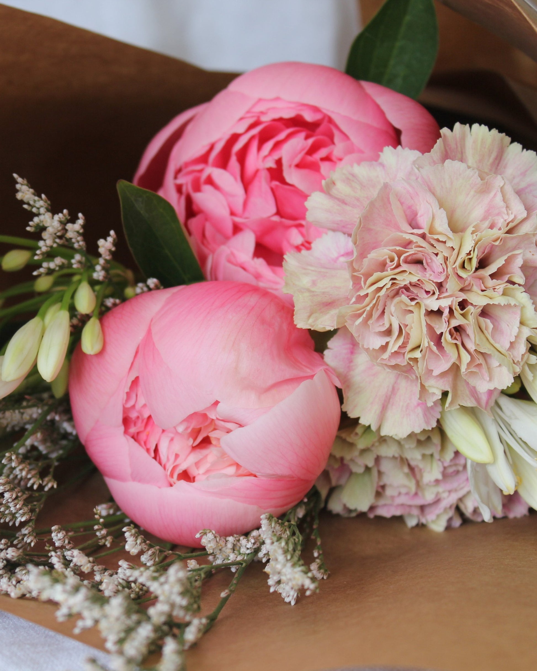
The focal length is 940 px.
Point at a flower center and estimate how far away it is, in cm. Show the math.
Position in the image: (182, 440)
Opposite edges: (123, 411), (250, 475)
Span in pixels = sqrt((250 - 123)^2 + (475 - 411)^2) = 142 px
True span ≈ 3.7 cm
Distance = focal length * true span / span in pixels = 940 * 3.7 / 142 = 24.5 cm
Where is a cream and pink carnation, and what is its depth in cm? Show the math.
Position in the image: (405, 480)
Opposite edges: (328, 462), (528, 508)
Span in pixels = sqrt((528 - 328)^2 + (508 - 462)^2) = 205 px
True span ≈ 5.9 cm
Distance = focal length * true span / span in pixels = 940 * 5.9 / 205 = 27.1 cm
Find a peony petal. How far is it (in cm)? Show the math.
Position in the image: (205, 505)
Opposite edges: (123, 509), (308, 489)
Span in pixels = sqrt((308 - 123)^2 + (509 - 489)^2) = 186 px
True span ≈ 4.7 cm
Distance = focal length * true span / span in pixels = 940 * 4.7 / 186 = 23.8 cm
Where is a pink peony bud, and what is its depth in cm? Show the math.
Position in the image: (204, 408)
Opposite edges: (71, 362), (329, 451)
Span in pixels = sqrt((329 - 71)^2 + (451 - 362)^2) = 273 px
True span ≈ 6.9 cm
Distance = focal length * true span / span in pixels = 940 * 6.9 / 273 = 23.8 cm
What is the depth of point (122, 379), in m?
0.246
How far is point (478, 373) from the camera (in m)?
0.239
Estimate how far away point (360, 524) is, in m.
0.283
